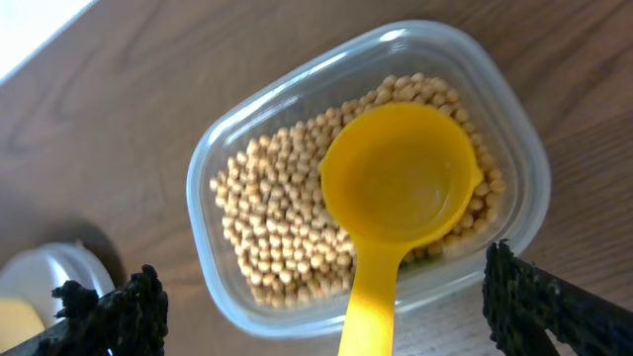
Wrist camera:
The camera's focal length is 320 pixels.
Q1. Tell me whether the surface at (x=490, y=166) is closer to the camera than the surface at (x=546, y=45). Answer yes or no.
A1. Yes

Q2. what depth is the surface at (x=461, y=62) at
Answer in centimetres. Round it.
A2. 14 cm

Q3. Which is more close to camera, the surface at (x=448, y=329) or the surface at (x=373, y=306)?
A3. The surface at (x=373, y=306)

